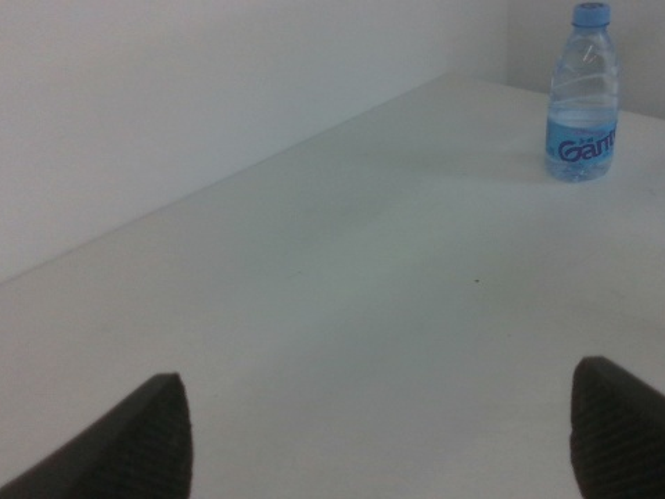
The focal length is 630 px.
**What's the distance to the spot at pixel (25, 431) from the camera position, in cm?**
45.4 centimeters

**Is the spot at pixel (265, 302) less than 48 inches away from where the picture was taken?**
yep

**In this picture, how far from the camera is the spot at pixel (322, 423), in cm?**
41.3 centimeters

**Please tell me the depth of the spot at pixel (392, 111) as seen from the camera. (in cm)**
83.5 centimeters

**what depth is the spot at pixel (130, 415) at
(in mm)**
98 millimeters

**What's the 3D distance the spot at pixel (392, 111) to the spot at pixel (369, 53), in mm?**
82 millimeters

